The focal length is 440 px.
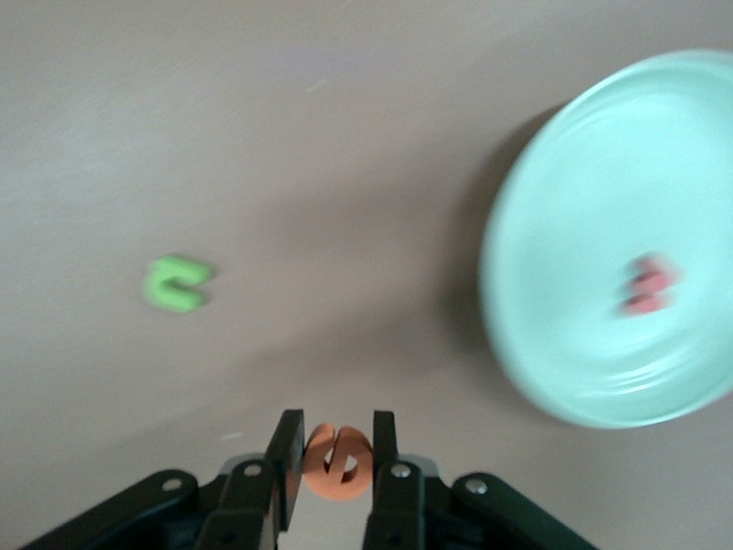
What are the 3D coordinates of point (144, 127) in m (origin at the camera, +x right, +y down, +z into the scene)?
(-0.105, -0.070, 0.207)

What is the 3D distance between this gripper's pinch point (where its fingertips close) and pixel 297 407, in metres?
0.092

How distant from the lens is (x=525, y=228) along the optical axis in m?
0.235

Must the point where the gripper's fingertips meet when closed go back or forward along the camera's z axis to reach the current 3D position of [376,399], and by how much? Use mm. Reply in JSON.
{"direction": "forward", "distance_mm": 92}

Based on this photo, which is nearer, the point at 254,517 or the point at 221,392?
the point at 254,517

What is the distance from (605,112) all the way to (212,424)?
0.878ft

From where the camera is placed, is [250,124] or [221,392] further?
[221,392]

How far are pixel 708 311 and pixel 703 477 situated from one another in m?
0.127

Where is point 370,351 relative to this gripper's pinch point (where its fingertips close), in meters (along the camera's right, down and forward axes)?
(0.011, -0.018, 0.085)

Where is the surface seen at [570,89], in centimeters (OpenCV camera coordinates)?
(10.7, -9.9, 23.3)

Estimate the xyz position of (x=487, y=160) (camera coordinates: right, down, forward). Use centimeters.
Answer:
(6.2, -6.1, 23.4)

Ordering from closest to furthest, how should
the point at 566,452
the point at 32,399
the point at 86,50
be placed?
1. the point at 86,50
2. the point at 32,399
3. the point at 566,452

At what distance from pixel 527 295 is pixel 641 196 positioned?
0.086 m

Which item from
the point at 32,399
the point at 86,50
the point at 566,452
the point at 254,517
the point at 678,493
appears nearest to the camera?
the point at 254,517

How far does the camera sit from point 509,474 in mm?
282

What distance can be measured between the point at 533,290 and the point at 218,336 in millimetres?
173

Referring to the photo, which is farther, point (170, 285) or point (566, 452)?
point (566, 452)

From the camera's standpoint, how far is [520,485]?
0.936 ft

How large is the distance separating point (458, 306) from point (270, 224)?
0.112m

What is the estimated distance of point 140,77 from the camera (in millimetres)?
202

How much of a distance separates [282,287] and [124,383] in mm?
97

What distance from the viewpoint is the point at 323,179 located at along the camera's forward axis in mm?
224

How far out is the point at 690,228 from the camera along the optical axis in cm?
25.7

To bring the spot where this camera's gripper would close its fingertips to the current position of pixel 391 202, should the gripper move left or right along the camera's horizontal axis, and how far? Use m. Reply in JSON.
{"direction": "right", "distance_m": 0.022}

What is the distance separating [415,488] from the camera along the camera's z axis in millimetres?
110

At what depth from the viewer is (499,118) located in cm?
23.1

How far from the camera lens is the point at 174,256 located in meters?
0.221
